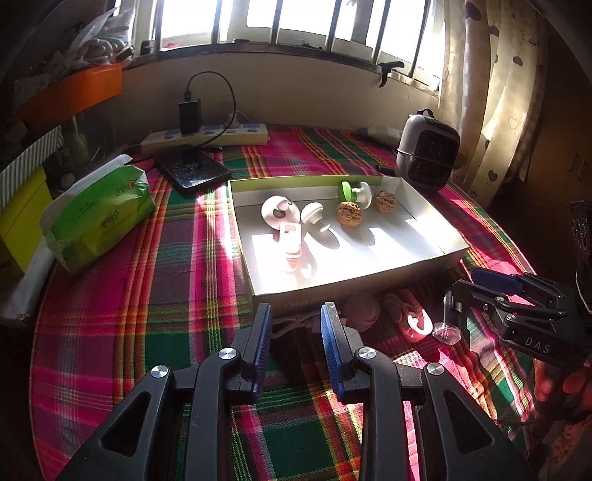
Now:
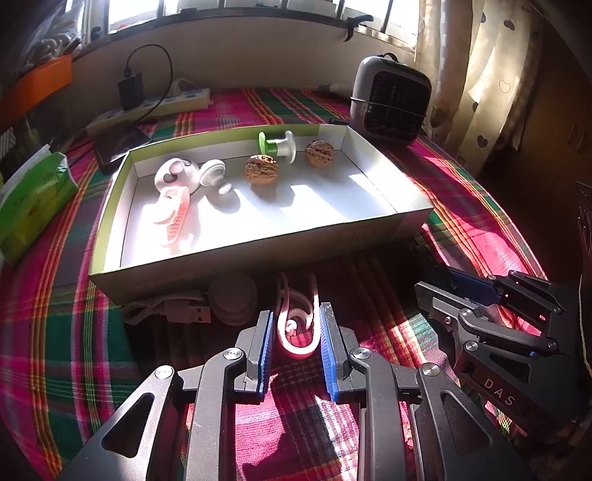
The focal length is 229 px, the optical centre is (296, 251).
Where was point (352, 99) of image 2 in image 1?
[399, 151]
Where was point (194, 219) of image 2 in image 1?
[307, 251]
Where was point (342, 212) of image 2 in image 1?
[411, 252]
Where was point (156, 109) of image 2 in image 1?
[218, 138]
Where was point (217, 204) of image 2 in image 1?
[320, 240]
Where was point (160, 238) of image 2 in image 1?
[282, 265]
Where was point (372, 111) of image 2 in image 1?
[414, 163]
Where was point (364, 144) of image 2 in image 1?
[416, 195]
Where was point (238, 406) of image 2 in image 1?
hidden
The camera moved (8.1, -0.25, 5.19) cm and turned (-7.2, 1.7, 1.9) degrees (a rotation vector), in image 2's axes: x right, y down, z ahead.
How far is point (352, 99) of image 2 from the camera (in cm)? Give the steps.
In image 1: (399, 151)
Lens distortion: too large to triangulate
Depth ≈ 25.9 cm
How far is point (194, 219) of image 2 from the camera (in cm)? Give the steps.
In image 1: (307, 251)
Lens distortion: too large to triangulate
Depth ≈ 16.3 cm
